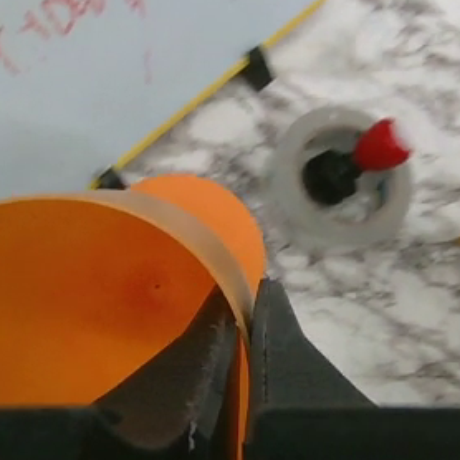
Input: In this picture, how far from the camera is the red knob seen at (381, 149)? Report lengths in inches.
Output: 18.2 in
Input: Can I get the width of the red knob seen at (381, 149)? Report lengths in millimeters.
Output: 41 mm
